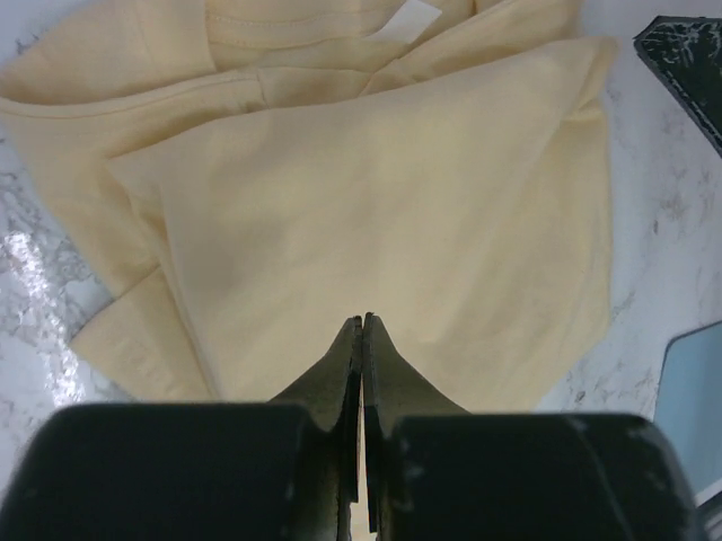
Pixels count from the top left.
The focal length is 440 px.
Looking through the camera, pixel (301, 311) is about 19.4 cm away.
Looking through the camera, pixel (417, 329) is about 22.9 cm away.
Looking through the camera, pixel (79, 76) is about 16.6 cm away.
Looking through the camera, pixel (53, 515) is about 3.0 cm away.
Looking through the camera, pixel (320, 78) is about 20.2 cm away.
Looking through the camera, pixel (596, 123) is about 25.5 cm away.
